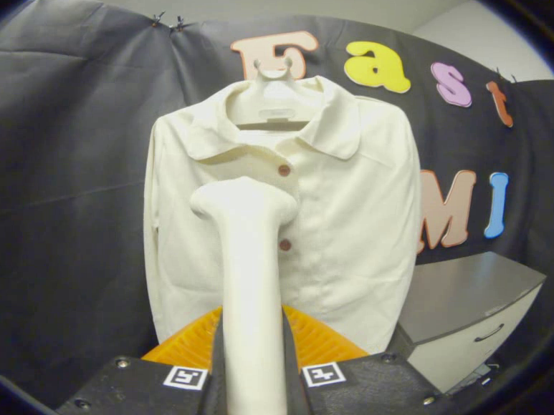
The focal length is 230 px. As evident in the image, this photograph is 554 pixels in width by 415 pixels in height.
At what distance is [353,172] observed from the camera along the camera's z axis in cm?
27.0

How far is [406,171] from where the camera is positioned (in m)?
0.276

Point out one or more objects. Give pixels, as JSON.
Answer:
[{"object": "cream shirt", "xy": [352, 232]}, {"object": "hanger", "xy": [272, 99]}, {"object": "white garment steamer", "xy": [246, 289]}]

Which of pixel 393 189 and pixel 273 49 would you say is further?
pixel 273 49

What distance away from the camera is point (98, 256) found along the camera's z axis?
46.3 centimetres

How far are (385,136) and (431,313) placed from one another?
34.8 centimetres

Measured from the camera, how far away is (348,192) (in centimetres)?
26.8

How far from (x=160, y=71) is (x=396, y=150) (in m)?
0.792

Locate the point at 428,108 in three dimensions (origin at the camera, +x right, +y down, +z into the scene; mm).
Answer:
(526, -386, 608)

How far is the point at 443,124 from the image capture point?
0.612 meters

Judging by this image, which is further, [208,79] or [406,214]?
[208,79]

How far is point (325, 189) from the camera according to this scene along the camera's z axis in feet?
0.874

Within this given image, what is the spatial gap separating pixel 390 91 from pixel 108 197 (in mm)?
914

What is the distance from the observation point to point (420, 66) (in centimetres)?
58.7

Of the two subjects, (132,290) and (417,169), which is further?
(132,290)

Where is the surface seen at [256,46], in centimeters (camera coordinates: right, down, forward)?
(-5.1, -61.5, 60.3)

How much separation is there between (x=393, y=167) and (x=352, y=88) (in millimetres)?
502

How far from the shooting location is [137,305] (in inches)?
20.50
